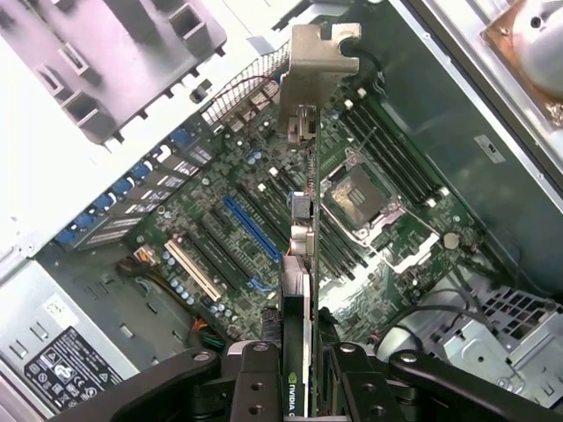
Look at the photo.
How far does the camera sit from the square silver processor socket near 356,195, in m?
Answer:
0.40
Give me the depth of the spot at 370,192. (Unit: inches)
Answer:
16
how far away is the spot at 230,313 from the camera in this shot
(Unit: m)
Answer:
0.40
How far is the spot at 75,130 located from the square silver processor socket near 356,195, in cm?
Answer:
34
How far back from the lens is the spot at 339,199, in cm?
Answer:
40
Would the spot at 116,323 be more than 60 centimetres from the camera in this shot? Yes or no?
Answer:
no
